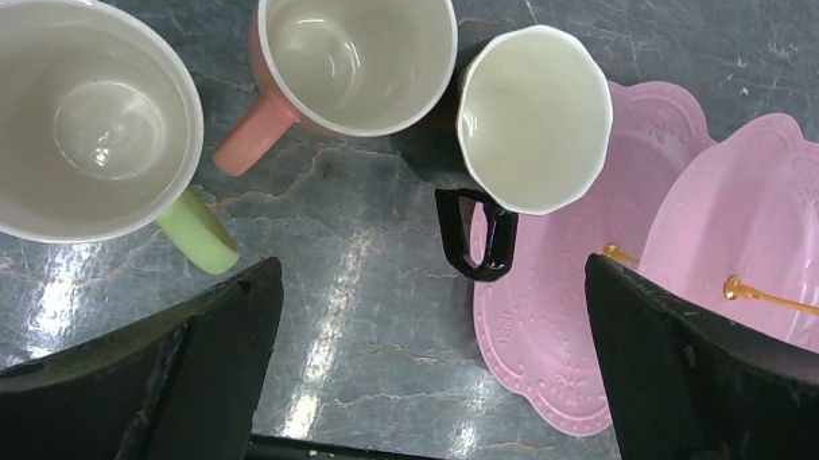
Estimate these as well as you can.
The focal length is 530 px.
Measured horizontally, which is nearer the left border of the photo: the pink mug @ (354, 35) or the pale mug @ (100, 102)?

the pale mug

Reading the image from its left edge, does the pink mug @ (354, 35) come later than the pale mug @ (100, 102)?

yes

